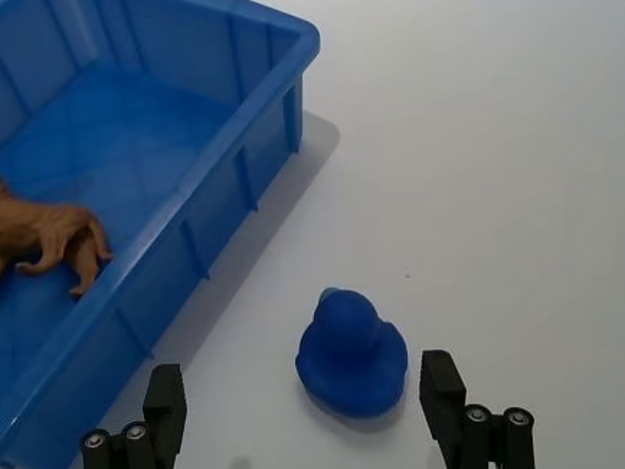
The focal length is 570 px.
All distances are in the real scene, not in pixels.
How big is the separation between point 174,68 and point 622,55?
0.288m

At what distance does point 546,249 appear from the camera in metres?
0.294

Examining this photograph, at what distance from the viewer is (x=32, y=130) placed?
1.097ft

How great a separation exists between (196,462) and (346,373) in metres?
0.073

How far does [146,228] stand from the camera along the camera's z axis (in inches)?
8.53

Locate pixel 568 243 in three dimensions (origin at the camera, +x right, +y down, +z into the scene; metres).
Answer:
(0.131, 0.005, 0.296)

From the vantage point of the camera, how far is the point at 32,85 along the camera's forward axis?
33.2 centimetres

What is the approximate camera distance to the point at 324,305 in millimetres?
227

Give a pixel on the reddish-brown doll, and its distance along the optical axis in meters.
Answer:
[16,230], 0.266 meters

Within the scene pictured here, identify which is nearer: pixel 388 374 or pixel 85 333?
pixel 85 333

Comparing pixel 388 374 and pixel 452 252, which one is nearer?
pixel 388 374

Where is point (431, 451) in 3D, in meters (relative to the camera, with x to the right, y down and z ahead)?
(0.049, 0.090, 0.237)

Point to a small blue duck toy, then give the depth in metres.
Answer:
(353, 350), 0.224 metres

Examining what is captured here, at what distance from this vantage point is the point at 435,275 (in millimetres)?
286

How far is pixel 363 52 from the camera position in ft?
1.252

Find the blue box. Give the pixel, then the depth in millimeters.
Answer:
(246,161), 266 millimeters

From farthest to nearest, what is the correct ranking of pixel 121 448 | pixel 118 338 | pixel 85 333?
pixel 118 338 → pixel 85 333 → pixel 121 448

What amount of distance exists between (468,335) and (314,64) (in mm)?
206

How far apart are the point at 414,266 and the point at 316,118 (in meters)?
0.116

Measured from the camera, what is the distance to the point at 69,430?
220mm
